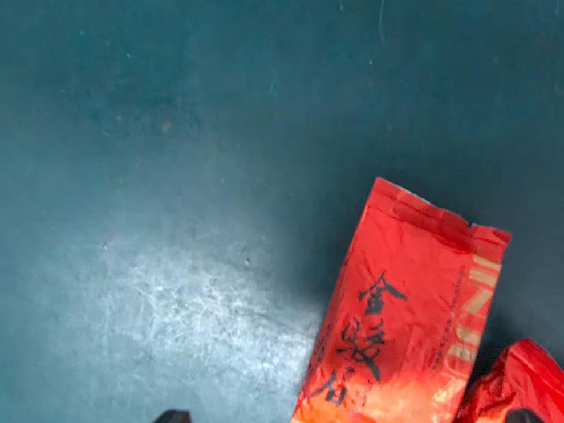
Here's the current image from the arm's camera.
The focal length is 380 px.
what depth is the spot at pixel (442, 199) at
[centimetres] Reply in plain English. The range from the camera to the spot at pixel (442, 199) is 15.0 cm.
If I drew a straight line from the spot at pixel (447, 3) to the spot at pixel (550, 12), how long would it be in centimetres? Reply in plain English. In the real scene, the spot at pixel (447, 3) and the spot at pixel (550, 12) are separated by 4.1 cm, point to point.
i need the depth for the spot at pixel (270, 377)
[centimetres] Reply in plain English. The camera's distance to the spot at pixel (270, 377) comes out to 16.6 cm.
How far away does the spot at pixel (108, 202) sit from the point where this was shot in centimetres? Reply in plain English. Measured from the camera, the spot at pixel (108, 202) is 17.0 cm away.
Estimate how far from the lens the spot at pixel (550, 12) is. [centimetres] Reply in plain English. From where the picture was taken, the spot at pixel (550, 12) is about 14.0 cm away.
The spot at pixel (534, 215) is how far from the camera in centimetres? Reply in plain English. Along the camera's viewing axis, the spot at pixel (534, 215) is 14.5 cm out.
